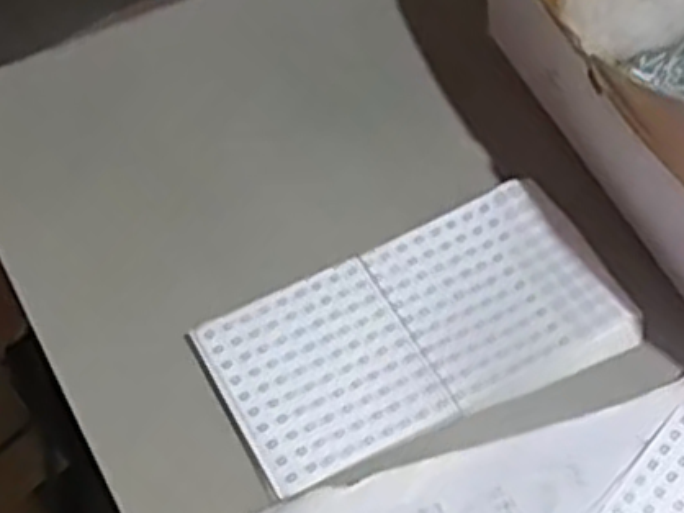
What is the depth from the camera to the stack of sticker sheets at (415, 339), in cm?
62.4
